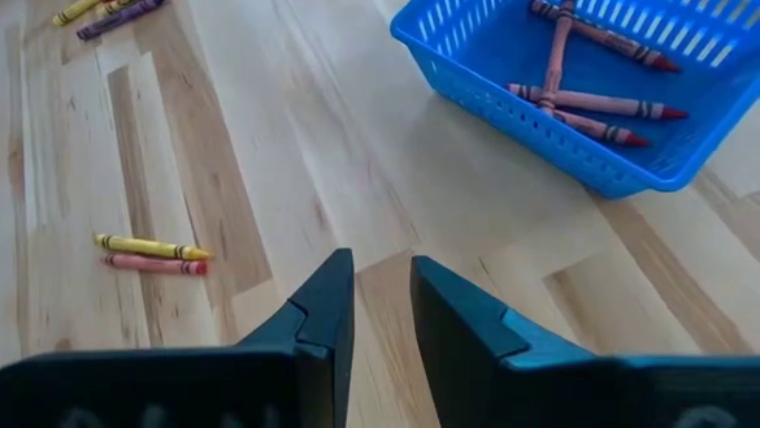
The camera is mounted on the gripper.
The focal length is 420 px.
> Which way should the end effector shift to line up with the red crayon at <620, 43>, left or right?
right
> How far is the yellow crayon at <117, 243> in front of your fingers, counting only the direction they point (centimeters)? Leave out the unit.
15.8
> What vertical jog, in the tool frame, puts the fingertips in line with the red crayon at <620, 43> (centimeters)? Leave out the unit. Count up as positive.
5.4
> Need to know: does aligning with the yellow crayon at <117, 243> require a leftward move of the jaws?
Yes.
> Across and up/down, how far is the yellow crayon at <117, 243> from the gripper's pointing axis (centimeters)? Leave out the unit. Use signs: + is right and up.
-16.9, -7.3
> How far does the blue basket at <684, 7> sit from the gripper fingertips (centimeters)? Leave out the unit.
21.8
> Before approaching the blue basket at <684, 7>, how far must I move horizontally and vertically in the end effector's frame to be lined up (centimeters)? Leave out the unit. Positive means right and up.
15.6, 7.2
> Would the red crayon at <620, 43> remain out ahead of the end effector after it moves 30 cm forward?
No.
